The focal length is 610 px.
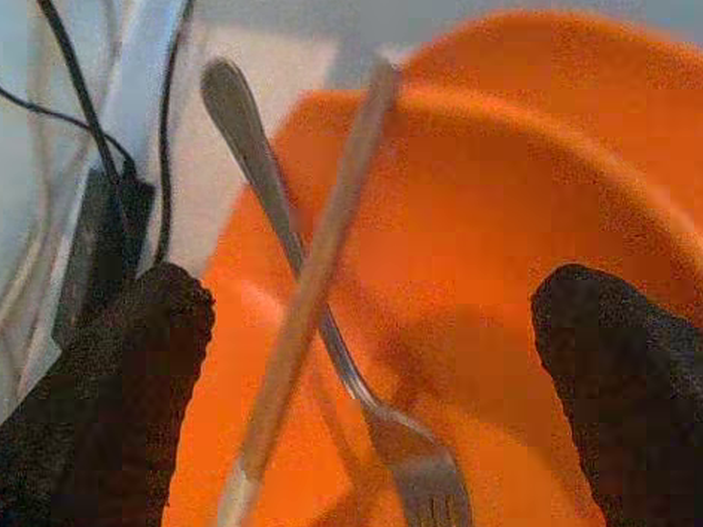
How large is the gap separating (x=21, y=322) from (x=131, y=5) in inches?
9.66

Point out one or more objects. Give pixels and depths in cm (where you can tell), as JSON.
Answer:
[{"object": "orange bowl", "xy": [477, 301]}, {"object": "fork", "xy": [410, 457], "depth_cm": 19.8}]

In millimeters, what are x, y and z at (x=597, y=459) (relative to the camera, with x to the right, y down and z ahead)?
(34, 27, 85)

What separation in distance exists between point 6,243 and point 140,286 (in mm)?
389

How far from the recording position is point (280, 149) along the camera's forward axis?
183 millimetres

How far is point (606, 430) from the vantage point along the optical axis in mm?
83

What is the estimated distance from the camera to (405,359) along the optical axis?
0.20 metres

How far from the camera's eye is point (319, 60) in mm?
305

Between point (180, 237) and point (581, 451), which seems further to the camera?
point (180, 237)

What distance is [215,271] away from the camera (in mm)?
216

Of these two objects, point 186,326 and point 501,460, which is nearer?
point 186,326

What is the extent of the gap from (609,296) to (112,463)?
0.228ft

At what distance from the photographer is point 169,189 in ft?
1.31

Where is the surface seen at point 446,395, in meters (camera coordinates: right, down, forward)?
(0.030, 0.042, 0.194)

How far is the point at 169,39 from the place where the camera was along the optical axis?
0.41 meters

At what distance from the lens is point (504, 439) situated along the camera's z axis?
0.18m

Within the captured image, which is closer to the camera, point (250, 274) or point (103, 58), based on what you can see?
point (250, 274)

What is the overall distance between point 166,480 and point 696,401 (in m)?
0.07
